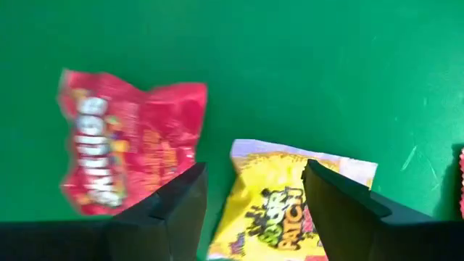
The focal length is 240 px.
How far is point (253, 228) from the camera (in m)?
0.124
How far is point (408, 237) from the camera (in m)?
0.049
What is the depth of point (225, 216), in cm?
12.8
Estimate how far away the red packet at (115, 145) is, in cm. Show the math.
Actual size ≈ 5.8 cm
Endpoints: (68, 141), (194, 152)
Size in pixels = √((194 - 68)² + (152 - 141)²) = 126 px
Depth = focal length × actual size / size in pixels = 240 × 5.8 / 126 = 11.0 cm
